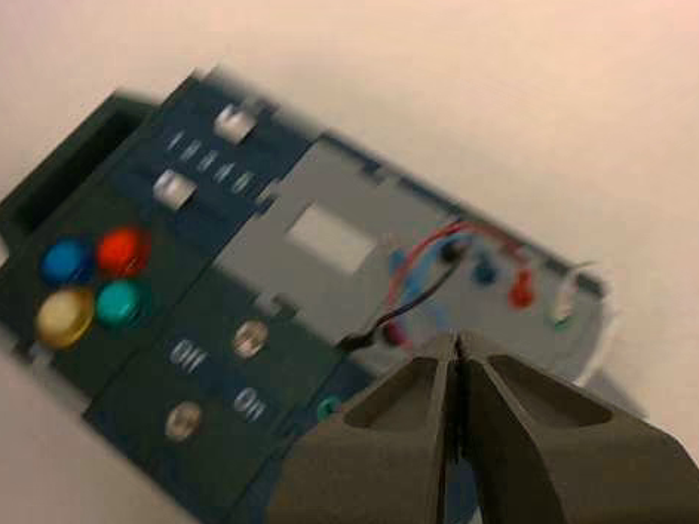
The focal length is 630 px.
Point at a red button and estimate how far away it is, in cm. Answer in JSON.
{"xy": [123, 250], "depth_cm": 36.3}
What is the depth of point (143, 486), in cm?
39.8
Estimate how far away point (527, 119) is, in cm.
49.8
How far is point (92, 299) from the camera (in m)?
0.360
